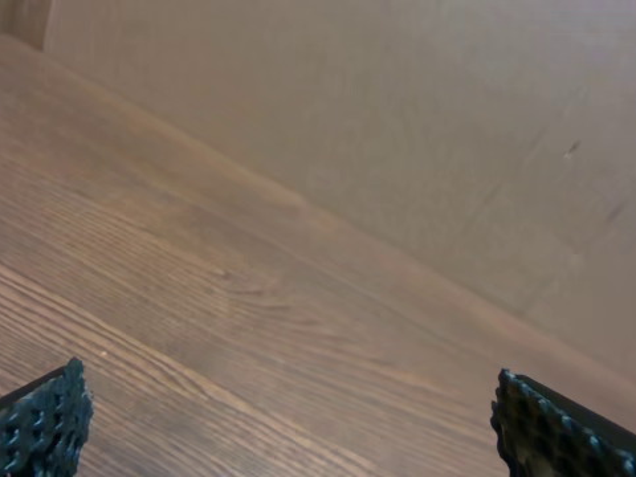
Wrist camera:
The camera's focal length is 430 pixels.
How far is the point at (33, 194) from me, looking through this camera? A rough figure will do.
Roughly 14 in.
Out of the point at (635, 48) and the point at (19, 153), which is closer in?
The point at (19, 153).
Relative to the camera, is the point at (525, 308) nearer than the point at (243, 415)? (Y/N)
N.
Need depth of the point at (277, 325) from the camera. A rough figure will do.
Roughly 15 in.
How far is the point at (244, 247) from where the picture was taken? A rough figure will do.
Roughly 18 in.
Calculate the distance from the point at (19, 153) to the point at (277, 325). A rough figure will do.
Roughly 12 in.
